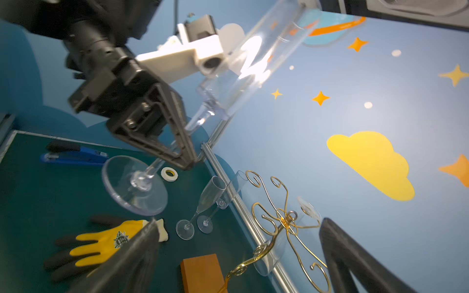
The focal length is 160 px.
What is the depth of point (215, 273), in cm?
49.4
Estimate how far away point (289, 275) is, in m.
0.597
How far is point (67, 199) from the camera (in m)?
0.432
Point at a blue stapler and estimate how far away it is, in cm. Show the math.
Location: (66, 151)
Opposite edges: (73, 163), (75, 142)
Apparent size = sqrt((75 - 73)^2 + (163 - 142)^2) = 21 px
Actual size ≈ 6.3 cm
Distance = focal length * actual size / apparent size = 160 * 6.3 / 21 = 48.0 cm
